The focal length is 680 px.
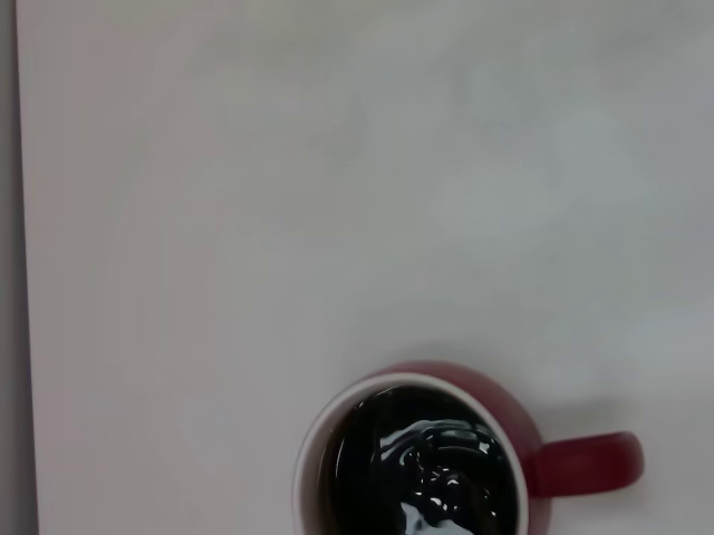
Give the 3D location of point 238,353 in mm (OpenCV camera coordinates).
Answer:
(-55, 41, 335)

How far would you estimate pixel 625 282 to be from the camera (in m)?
0.290

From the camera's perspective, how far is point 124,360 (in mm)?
352

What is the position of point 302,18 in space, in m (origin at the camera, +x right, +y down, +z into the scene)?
(-0.024, -0.132, 0.356)

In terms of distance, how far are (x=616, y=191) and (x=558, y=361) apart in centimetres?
7.9

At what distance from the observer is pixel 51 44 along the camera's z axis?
15.76 inches

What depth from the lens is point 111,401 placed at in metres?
0.350

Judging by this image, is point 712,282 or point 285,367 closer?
point 712,282

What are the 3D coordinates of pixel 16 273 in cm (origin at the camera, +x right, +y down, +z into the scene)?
(-18.4, 0.2, 37.9)

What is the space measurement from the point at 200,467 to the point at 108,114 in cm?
19.9

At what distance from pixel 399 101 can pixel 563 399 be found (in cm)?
15.9

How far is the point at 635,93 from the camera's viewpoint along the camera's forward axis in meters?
0.303

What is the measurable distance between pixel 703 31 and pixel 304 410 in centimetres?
24.6

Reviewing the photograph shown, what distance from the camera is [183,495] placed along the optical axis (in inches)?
12.98

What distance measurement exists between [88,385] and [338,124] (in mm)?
187

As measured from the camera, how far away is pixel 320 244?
1.091ft

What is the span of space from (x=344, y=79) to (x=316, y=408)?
0.538 ft

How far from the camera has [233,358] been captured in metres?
0.335

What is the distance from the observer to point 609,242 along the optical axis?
29.5 cm

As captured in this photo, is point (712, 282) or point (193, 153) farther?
point (193, 153)
